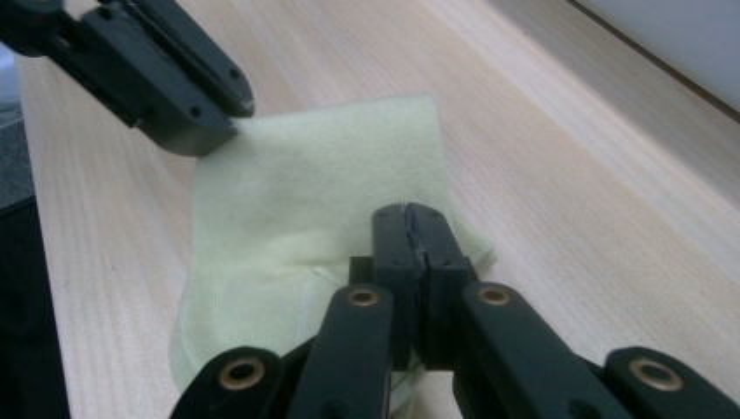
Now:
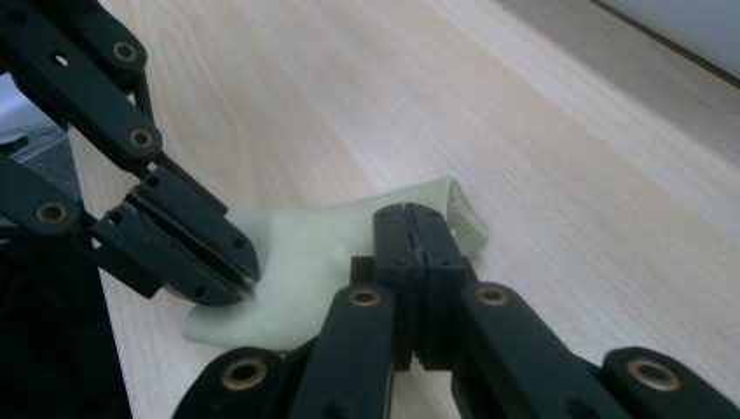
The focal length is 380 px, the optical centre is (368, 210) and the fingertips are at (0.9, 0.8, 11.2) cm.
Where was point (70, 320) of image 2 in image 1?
[18, 343]
